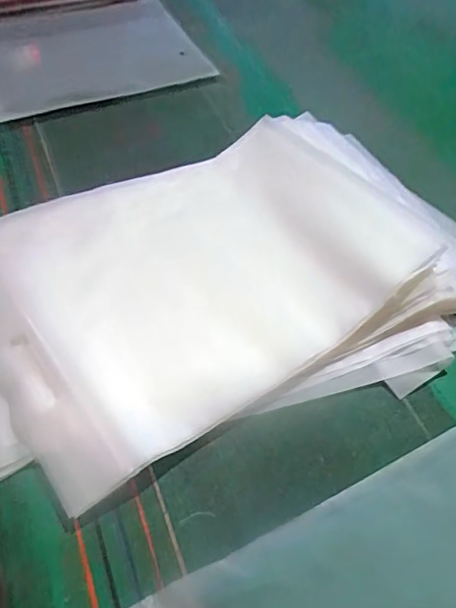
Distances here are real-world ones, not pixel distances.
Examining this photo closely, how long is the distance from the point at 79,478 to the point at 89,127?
53.4 cm

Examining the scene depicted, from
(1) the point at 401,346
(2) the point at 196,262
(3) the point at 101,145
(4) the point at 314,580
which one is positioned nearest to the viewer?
(4) the point at 314,580

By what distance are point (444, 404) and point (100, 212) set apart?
37.1cm

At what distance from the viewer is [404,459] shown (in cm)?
37.7

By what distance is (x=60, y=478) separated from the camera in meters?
0.351

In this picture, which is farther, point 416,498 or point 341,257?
point 341,257

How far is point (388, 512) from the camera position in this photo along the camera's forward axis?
0.347m

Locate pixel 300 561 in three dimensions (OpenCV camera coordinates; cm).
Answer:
(4.8, 17.1, 31.8)

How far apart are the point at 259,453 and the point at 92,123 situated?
543 millimetres

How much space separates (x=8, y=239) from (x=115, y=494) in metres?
0.286

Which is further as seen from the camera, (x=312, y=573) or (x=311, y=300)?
(x=311, y=300)

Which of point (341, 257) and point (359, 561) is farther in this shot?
point (341, 257)

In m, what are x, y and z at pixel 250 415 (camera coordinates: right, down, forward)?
(0.018, 0.090, 0.398)

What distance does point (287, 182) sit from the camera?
0.537 meters

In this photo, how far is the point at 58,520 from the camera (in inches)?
13.18

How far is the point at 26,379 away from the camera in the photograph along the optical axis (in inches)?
15.66

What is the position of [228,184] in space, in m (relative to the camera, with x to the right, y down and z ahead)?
(-0.001, -0.123, 0.552)

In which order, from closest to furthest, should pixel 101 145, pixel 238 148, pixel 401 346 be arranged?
pixel 401 346
pixel 238 148
pixel 101 145

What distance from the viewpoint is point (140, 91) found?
70.9 cm

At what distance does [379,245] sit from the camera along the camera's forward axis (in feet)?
1.529

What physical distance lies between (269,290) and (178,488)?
21.5 centimetres

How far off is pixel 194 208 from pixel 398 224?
201 millimetres

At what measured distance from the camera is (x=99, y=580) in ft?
1.038
